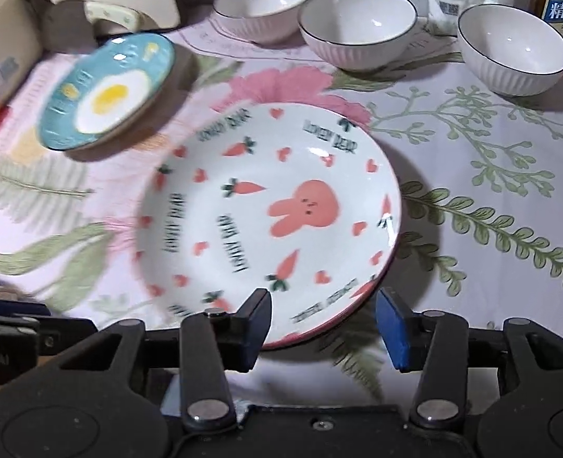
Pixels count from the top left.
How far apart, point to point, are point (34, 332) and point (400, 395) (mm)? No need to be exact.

213 mm.

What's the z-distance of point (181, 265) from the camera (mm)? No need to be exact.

288 mm.

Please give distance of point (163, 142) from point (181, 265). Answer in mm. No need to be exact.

154 mm.

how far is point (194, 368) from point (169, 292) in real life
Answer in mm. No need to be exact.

203 mm.

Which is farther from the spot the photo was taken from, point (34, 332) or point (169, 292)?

Point (169, 292).

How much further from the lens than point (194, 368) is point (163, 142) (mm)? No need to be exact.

306 mm.

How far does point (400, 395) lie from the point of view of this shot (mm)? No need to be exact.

229 mm.

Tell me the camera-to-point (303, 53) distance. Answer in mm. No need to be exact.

404 mm.

